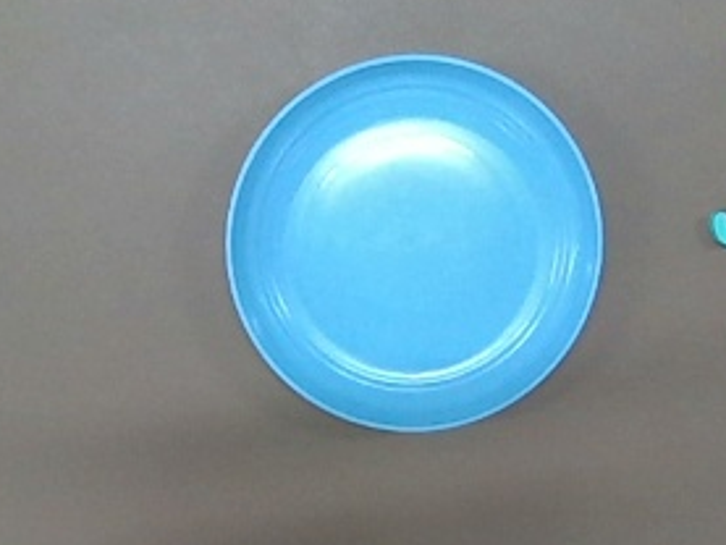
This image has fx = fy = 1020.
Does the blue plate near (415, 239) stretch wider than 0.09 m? Yes.
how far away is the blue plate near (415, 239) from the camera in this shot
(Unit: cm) 54.8 cm.
